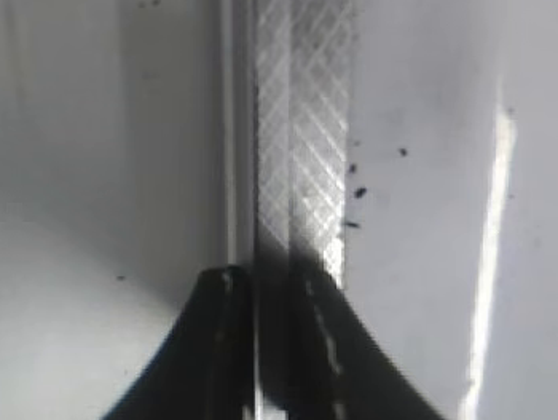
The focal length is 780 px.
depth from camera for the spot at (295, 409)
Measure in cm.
10.0 centimetres
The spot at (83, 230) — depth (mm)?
119 millimetres
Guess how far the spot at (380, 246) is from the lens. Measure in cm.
13.2 centimetres
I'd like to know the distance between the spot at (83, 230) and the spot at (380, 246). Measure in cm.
4.8 centimetres
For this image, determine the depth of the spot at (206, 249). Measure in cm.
12.5 centimetres
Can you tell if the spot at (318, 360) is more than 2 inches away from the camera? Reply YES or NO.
YES
